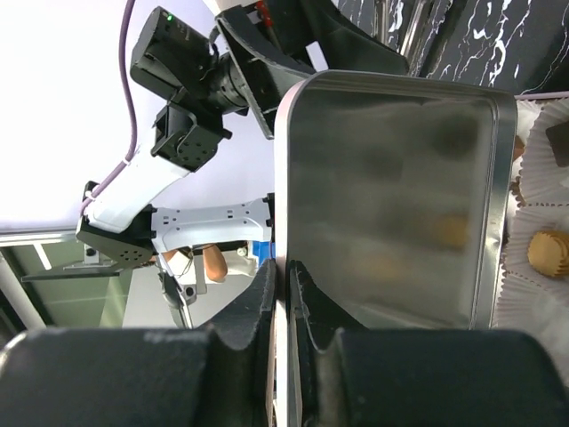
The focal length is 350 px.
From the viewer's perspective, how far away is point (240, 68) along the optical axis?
0.265m

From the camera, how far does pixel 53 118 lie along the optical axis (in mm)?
738

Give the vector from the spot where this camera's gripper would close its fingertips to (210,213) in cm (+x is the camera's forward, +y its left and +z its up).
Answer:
(43.8, 12.9, 2.7)

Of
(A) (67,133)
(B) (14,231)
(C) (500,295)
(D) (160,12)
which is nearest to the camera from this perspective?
(C) (500,295)

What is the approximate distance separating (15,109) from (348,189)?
0.834m

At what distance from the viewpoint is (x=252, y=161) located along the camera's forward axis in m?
0.902

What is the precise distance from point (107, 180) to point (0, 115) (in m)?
0.442

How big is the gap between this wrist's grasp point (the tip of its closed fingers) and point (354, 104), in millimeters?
77

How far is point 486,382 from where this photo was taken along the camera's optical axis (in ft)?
0.099

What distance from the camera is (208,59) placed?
33.7 centimetres

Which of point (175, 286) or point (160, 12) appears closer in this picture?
point (160, 12)

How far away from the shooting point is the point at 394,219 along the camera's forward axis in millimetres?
180

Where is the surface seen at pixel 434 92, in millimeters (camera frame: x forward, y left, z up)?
(165, -70, 60)

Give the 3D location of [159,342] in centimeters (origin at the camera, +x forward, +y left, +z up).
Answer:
(3.3, 1.2, -1.2)

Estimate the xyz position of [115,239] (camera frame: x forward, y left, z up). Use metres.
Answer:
(0.518, 0.259, -0.033)

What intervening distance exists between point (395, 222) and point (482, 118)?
73mm

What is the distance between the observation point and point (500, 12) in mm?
291

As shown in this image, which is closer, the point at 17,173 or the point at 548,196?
the point at 548,196

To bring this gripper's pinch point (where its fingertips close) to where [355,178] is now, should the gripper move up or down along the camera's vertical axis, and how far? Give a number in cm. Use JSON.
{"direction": "up", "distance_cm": 3.8}

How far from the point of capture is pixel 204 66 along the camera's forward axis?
33.9 cm

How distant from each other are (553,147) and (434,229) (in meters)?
0.110

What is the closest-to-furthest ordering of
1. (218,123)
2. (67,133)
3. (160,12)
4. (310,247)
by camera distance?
(310,247) < (160,12) < (218,123) < (67,133)

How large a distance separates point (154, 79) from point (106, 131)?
0.522m

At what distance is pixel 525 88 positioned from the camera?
0.271 metres

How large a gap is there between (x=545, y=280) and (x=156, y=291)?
2543 millimetres

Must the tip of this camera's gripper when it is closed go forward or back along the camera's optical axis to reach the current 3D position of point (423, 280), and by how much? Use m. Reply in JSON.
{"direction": "forward", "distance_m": 0.050}

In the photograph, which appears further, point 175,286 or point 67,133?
point 175,286
